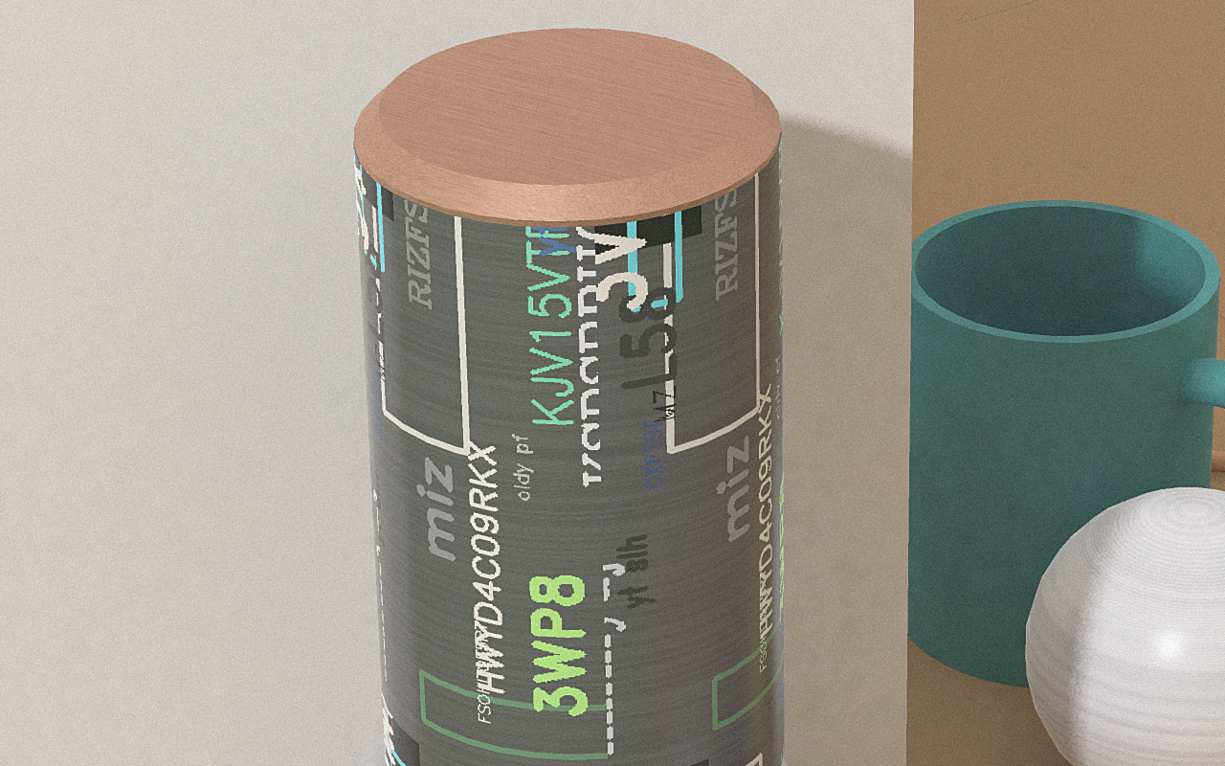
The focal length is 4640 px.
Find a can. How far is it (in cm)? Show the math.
Location: (575, 403)
Edge pixels: (367, 398), (782, 396)
Apparent size = √((782 − 367)² + (398 − 396)²) = 415 px
True size ≈ 6.5 cm
Depth = focal length × true size / apparent size = 4640 × 6.5 / 415 = 72.7 cm
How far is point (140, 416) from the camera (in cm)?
78.4
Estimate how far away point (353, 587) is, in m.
0.82
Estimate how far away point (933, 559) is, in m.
1.00
